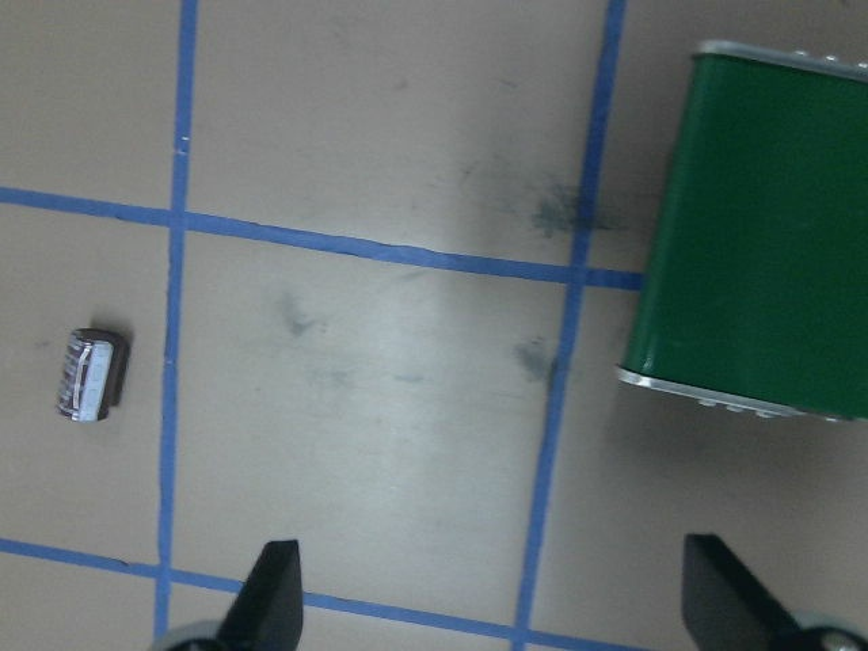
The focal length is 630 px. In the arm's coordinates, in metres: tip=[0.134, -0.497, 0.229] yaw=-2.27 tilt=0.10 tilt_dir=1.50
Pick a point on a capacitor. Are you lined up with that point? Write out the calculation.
Capacitor: at (98, 353)
Going straight down, the gripper lands at: (489, 360)
Error right in the image ≈ -0.230 m
Error up in the image ≈ 0.009 m
Image right, in the arm's axes = (cos(yaw), sin(yaw)) = (cos(-2.27), sin(-2.27)) = (-0.644, -0.765)
Image up, in the arm's axes = (-sin(yaw), cos(yaw)) = (0.765, -0.644)
Move = error right × image right + error up × image up = -0.230 × (-0.644, -0.765) + 0.009 × (0.765, -0.644) = (0.155, 0.170) m
Target = tip + move = (0.134, -0.497) + (0.155, 0.170) = (0.289, -0.327) m
Distance to move = √(0.155² + 0.170²) = 0.230 m
Lined up (within 0.02 m)? 0.230 ≥ 0.02, so no
